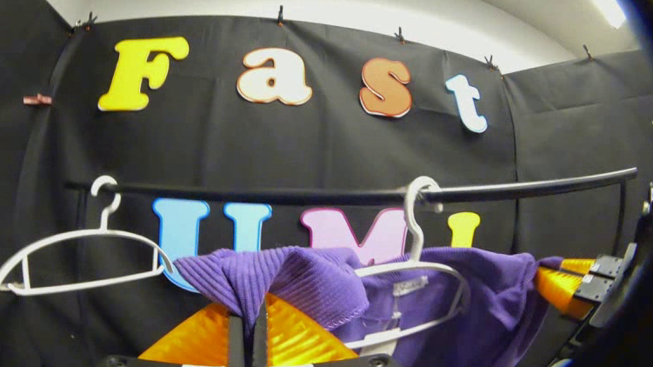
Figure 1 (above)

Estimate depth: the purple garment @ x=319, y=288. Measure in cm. It's about 13.7 centimetres away.
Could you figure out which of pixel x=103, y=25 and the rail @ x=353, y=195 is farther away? Probably pixel x=103, y=25.
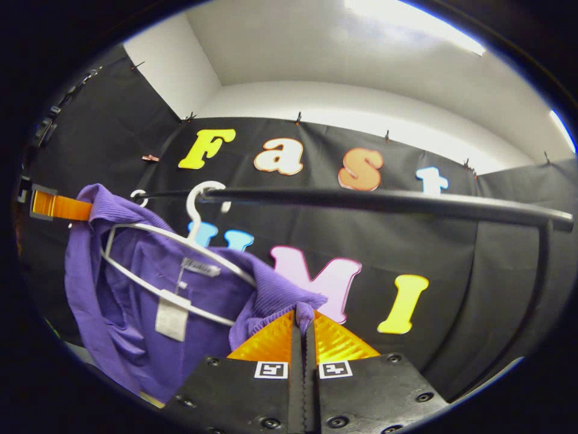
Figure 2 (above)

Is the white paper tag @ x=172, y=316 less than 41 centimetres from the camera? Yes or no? yes
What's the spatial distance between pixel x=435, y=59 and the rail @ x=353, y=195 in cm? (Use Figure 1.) They're about 108.1 centimetres apart.
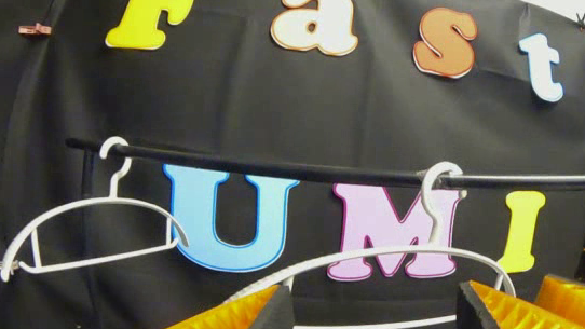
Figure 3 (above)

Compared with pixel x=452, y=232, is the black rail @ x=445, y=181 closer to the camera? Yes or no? yes
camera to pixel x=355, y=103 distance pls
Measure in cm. Estimated at 87.1 centimetres.
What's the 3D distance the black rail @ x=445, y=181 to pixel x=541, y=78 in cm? My estimate is 90.2 centimetres.
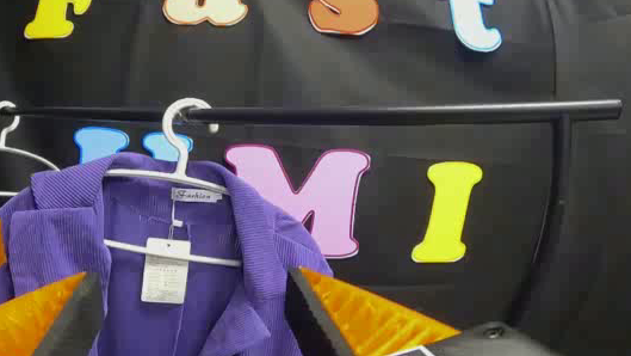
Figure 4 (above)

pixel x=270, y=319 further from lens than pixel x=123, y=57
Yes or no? no
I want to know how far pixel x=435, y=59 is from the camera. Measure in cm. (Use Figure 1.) The depth is 103.7 centimetres.
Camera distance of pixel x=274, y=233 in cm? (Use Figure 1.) Its depth is about 72.0 centimetres.
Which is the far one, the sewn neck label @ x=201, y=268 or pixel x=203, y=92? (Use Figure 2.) Pixel x=203, y=92 is more distant.
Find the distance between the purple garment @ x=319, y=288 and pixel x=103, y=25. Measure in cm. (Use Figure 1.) ~142.9 centimetres
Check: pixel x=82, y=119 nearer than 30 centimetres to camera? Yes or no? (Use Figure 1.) no
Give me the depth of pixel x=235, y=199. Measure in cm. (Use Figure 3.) Estimated at 79.9 centimetres.
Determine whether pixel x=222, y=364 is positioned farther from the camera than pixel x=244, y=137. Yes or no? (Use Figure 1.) no
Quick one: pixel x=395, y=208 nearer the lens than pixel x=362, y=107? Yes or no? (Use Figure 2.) yes
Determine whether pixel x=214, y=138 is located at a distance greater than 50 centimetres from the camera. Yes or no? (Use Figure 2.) yes
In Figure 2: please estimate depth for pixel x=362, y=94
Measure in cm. Approximately 136.3 centimetres.
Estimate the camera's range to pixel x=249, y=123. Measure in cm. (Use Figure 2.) About 100.5 centimetres.
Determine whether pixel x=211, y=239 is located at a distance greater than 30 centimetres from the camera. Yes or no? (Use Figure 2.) yes
